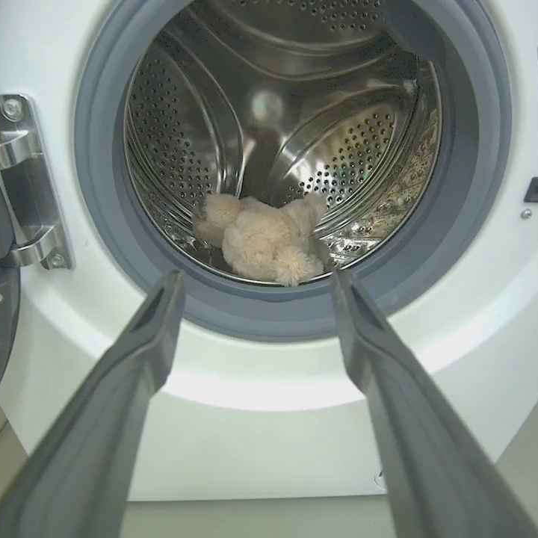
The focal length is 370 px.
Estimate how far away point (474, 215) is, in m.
0.314
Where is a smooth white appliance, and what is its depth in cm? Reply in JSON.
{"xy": [255, 428], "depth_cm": 42.4}
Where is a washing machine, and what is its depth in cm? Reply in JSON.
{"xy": [23, 131], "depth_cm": 26.1}
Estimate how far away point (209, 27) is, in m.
0.551
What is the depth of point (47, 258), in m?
0.318
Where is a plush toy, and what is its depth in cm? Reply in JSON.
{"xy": [258, 232], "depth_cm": 46.1}
